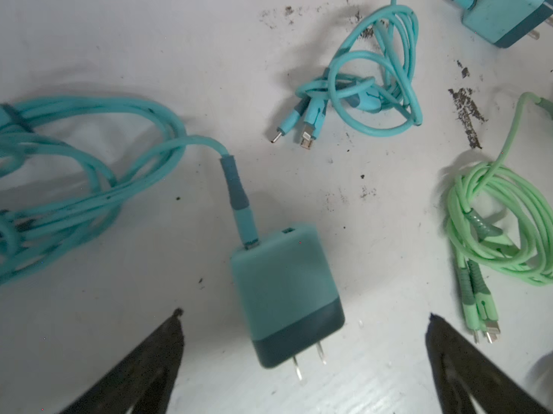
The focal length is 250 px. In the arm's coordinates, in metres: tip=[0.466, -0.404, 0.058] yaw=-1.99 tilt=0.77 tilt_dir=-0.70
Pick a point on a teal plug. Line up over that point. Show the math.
Teal plug: pixel (287, 295)
Spot straight below the gripper: (295, 319)
Gap right in the image: about -0.004 m
Gap up in the image: about 0.009 m
Image right, in the arm's axes = (cos(yaw), sin(yaw)) = (cos(-1.99), sin(-1.99)) = (-0.407, -0.913)
Image up, in the arm's axes = (-sin(yaw), cos(yaw)) = (0.913, -0.407)
Move = gap right * image right + gap up * image up = -0.004 * (-0.407, -0.913) + 0.009 * (0.913, -0.407) = (0.010, 0.000) m
New position = tip + move = (0.466, -0.404) + (0.010, 0.000) = (0.476, -0.404) m
Distance to move = sqrt(0.010^2 + 0.000^2) = 0.010 m
Lined up already (within 0.02 m)? 0.010 < 0.02, so yes
